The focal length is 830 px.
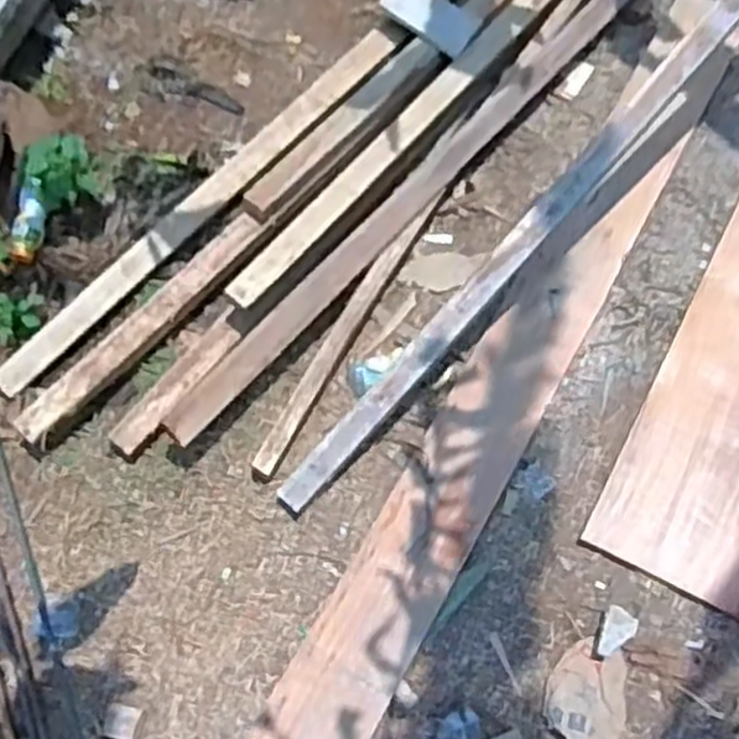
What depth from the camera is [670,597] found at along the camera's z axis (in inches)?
55.72

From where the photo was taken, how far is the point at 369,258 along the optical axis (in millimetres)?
1685

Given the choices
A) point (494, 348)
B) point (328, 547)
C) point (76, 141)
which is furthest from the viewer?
point (76, 141)

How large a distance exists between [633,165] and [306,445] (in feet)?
3.028

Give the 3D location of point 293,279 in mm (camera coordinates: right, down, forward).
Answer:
(-139, -155, 1638)

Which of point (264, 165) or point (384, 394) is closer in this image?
point (384, 394)

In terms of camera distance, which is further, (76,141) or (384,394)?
(76,141)

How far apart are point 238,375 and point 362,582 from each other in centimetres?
44.6

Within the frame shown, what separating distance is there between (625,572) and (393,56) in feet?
3.841

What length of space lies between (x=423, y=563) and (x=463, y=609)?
108 millimetres

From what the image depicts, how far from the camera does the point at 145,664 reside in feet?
4.620

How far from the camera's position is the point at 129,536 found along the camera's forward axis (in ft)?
4.999

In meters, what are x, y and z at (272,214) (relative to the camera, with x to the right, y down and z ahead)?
(-0.184, -0.285, 1.720)

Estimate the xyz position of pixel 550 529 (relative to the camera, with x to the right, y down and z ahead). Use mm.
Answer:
(335, 301, 1479)

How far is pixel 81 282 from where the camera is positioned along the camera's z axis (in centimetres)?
175.3

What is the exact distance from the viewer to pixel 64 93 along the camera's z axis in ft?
6.446

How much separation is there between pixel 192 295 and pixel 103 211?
31.8 centimetres

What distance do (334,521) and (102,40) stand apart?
4.116ft

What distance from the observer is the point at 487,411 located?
1.592 metres

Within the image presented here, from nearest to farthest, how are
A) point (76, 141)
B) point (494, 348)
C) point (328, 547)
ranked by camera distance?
point (328, 547) < point (494, 348) < point (76, 141)

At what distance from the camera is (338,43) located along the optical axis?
199.2 centimetres

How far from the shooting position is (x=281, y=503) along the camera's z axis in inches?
60.01
